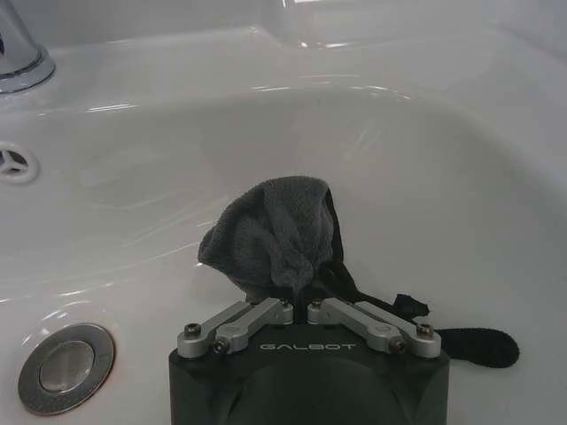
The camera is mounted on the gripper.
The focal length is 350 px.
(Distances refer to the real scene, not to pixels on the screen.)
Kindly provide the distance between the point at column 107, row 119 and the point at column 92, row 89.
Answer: 2.2 centimeters
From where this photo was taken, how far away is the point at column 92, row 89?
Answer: 22.7 centimeters
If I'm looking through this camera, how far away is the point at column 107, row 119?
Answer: 22.9 centimeters
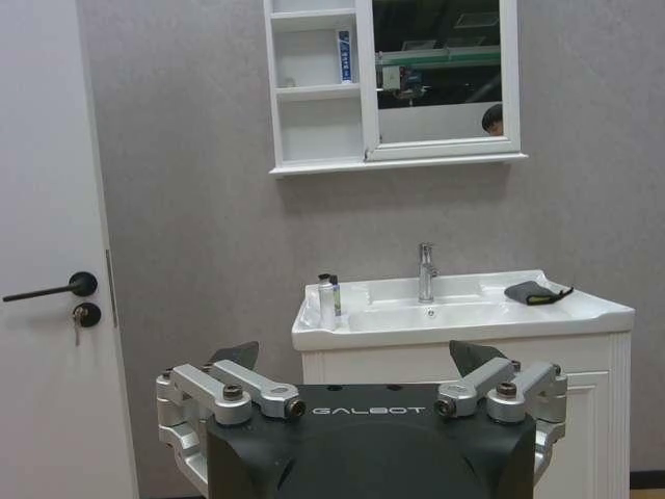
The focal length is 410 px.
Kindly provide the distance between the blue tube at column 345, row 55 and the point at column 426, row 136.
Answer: 35.8 centimeters
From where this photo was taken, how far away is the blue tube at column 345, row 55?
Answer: 126.1 centimeters
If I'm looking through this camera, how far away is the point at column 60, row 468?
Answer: 84.5 centimeters
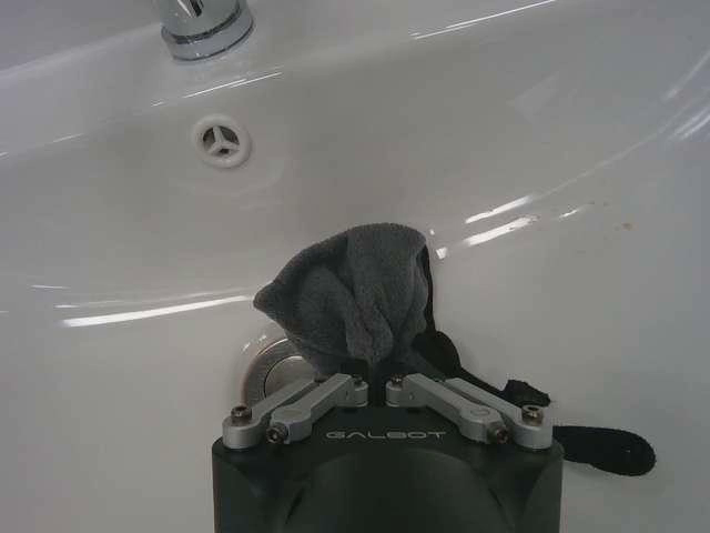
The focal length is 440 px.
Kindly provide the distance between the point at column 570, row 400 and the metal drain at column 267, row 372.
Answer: 15.8 centimeters
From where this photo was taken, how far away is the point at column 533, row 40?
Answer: 18.5 centimeters
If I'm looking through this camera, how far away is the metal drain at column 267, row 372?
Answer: 24.8 centimeters
